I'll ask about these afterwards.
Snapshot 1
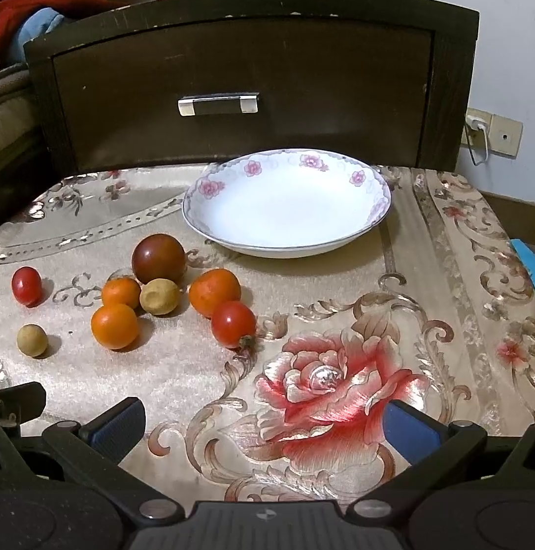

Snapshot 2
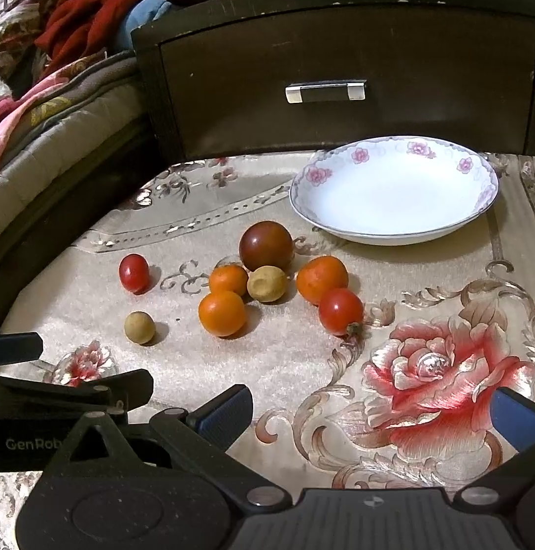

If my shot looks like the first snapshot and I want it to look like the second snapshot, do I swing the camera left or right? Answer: Left
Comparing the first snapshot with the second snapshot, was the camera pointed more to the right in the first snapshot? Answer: Yes
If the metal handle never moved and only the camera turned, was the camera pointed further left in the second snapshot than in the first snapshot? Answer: Yes
